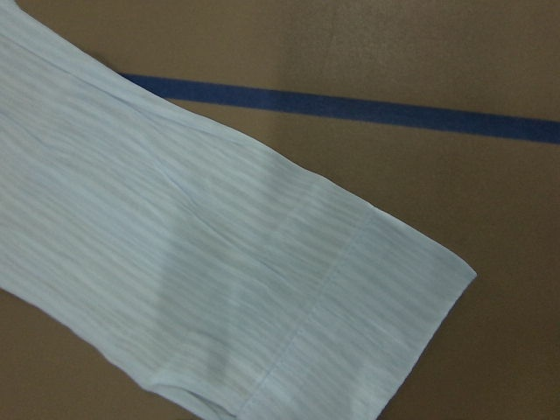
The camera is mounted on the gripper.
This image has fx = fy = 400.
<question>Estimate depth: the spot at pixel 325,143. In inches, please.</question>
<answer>7.4 in.</answer>
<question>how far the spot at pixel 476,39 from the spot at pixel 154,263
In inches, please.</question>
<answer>7.1 in.</answer>
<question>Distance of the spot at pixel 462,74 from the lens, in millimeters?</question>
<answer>183 mm.</answer>
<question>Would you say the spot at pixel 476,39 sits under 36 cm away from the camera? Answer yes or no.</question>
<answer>Yes.</answer>
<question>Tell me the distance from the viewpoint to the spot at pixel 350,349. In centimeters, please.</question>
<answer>17.9 cm.</answer>
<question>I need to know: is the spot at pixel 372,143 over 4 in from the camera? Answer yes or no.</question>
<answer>Yes.</answer>
